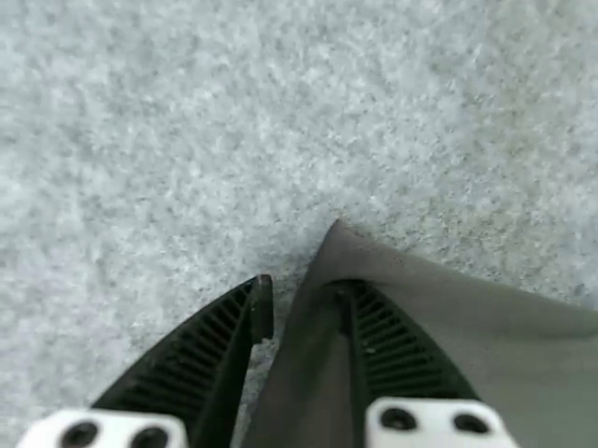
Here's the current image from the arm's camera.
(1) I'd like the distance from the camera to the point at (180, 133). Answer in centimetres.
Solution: Its depth is about 11.4 centimetres.
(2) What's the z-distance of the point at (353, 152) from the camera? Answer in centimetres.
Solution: Roughly 12.3 centimetres from the viewpoint.
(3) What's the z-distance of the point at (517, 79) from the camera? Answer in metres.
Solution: Maybe 0.124 metres.
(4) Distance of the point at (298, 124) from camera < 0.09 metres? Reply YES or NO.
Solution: NO
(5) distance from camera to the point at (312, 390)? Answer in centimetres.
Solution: 14.0 centimetres or so.
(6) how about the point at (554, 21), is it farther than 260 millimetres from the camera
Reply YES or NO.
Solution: NO
